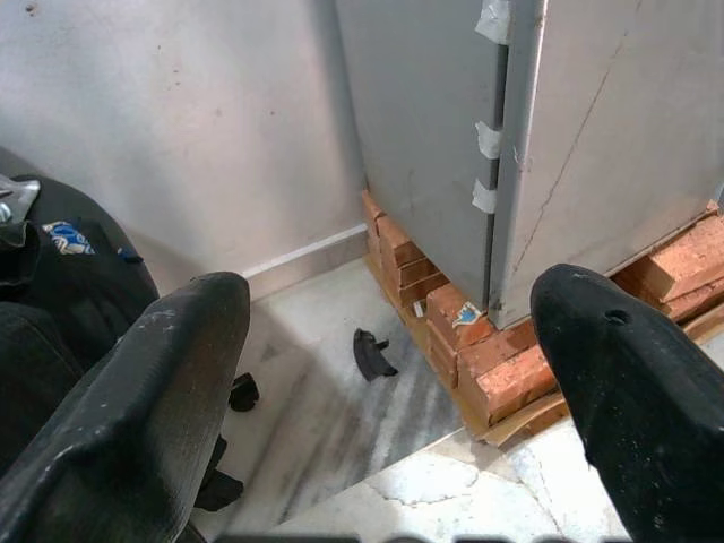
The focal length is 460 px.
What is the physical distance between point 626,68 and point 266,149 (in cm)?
63.9

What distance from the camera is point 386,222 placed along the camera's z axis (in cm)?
95.7

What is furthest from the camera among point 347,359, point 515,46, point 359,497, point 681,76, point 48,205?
point 347,359

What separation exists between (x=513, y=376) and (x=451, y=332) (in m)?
0.123

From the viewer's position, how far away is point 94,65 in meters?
0.705

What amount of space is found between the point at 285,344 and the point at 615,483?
985mm

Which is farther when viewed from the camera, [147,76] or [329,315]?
[329,315]

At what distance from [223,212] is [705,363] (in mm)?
956

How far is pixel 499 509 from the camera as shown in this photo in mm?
753

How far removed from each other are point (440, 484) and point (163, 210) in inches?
28.45

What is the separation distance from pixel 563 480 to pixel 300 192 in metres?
0.740

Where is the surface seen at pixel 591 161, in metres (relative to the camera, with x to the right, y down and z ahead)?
(0.260, -0.124, 0.523)

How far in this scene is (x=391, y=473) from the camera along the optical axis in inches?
32.20

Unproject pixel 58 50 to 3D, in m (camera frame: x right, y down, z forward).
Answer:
(-0.453, -0.324, 0.676)

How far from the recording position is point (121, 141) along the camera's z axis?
788 millimetres

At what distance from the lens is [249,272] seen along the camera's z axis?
1.070m

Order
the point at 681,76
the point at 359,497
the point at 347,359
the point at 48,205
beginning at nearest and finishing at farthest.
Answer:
the point at 681,76 < the point at 48,205 < the point at 359,497 < the point at 347,359

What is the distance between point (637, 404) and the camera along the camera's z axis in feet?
0.214

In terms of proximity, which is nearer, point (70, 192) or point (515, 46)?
point (515, 46)

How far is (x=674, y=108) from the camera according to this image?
0.537 m

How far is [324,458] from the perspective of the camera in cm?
85.6

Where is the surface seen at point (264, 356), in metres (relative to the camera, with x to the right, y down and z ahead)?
(-0.222, 0.193, 1.016)

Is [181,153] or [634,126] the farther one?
[181,153]
